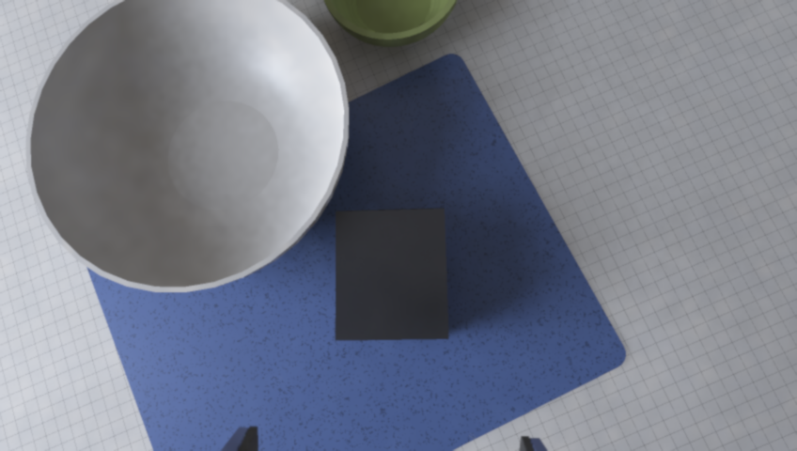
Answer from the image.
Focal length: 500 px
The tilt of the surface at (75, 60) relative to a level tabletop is 80 deg.
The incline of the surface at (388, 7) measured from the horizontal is 0 deg.
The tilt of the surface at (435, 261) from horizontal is 0 deg.
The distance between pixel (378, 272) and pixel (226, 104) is 18 cm.
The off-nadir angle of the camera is 10 deg.
